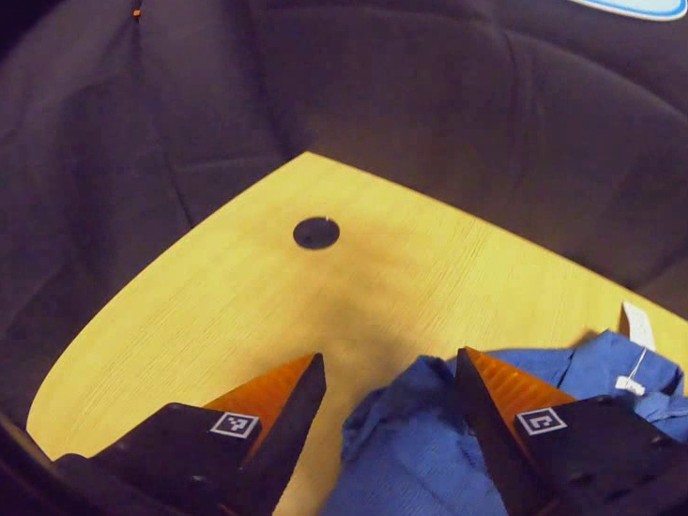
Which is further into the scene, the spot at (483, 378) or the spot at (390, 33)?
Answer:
spot at (390, 33)
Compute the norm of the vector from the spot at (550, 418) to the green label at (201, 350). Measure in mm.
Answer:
Not in the image.
